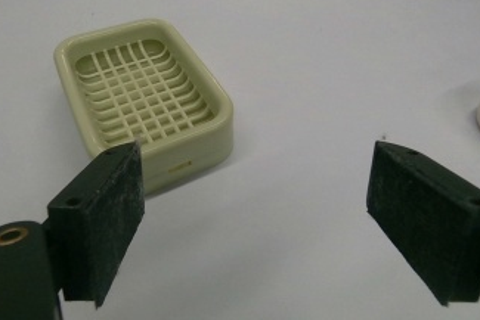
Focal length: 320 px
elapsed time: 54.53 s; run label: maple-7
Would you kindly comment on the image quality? The image is a little soft and grainy, with fairly dim, diffuse lighting.
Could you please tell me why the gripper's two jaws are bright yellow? They're actually dark, nearly black.
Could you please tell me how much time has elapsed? The elapsed time is 54.53 s.
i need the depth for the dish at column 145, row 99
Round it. 21 cm
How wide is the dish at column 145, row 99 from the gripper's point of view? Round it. 8 cm
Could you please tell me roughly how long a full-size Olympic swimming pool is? An Olympic swimming pool is 50 metres long.
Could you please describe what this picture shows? A pale green, soap-dish-like container with a grid inside sits on a plain light surface, with two gripper jaws in the foreground.
